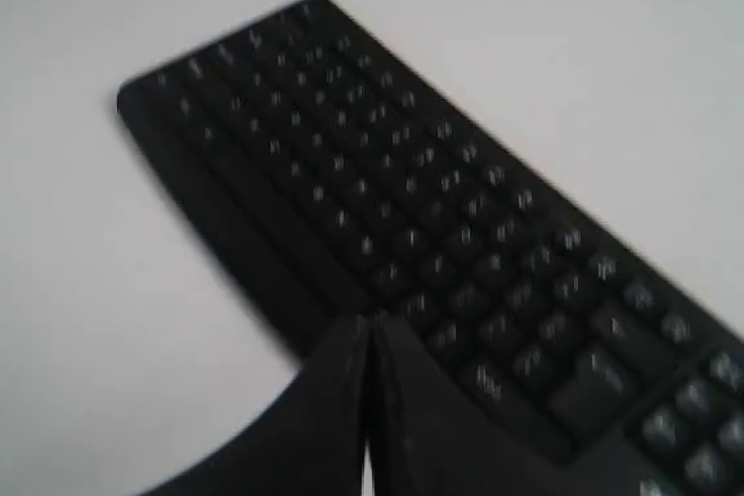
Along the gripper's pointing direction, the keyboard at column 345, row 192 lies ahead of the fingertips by 0.184 m.
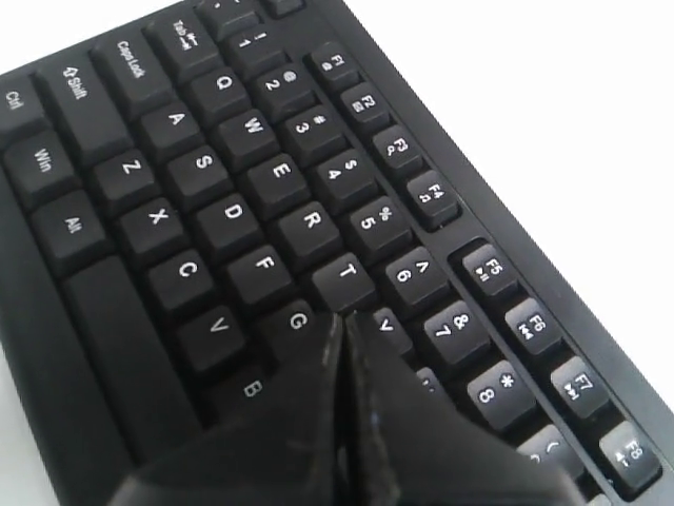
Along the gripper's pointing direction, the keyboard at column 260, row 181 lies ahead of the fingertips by 0.051 m.
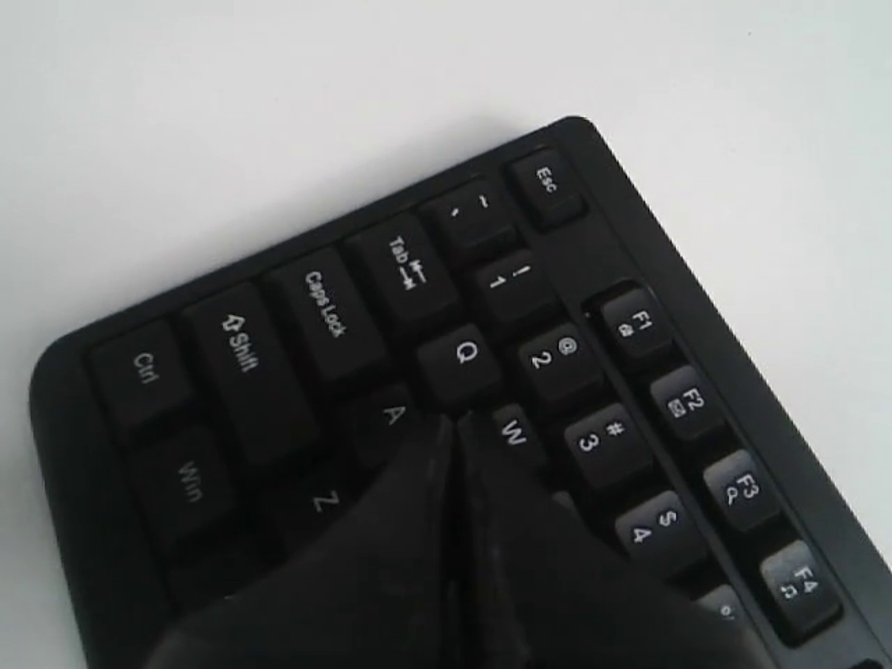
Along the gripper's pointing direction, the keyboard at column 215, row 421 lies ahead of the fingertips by 0.020 m.
